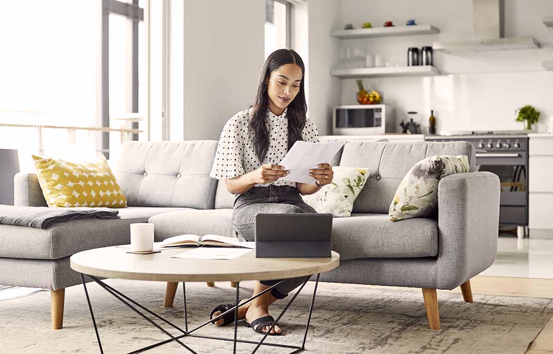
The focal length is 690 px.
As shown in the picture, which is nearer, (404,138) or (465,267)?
(465,267)

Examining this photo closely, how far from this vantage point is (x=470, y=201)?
275 cm

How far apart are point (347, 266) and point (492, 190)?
789mm

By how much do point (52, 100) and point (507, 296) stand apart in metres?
3.83

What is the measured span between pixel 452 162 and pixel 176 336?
4.33 feet

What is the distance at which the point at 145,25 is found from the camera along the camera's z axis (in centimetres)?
498

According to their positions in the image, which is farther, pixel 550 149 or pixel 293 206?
pixel 550 149

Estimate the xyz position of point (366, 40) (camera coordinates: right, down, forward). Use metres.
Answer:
(0.95, -1.44, 7.29)

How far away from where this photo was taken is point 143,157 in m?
4.07

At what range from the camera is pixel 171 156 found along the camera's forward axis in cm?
400

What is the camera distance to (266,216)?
2029mm

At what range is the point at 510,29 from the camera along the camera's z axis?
6.73 metres

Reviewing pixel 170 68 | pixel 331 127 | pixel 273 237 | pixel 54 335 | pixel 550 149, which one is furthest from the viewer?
pixel 331 127

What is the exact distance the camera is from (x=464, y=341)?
8.23 ft

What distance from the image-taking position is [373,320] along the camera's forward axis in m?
2.86

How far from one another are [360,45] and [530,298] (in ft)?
14.6

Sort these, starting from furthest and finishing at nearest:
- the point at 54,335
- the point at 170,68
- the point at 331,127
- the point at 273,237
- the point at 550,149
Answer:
the point at 331,127 → the point at 550,149 → the point at 170,68 → the point at 54,335 → the point at 273,237

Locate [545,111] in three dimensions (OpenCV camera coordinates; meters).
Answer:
(2.56, -0.63, 6.59)

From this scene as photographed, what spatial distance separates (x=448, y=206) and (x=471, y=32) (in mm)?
4604

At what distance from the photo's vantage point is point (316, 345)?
2.44 metres

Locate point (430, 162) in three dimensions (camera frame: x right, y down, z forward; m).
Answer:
(0.62, -0.06, 2.81)

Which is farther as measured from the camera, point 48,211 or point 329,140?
point 329,140

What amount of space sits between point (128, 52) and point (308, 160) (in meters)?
3.02
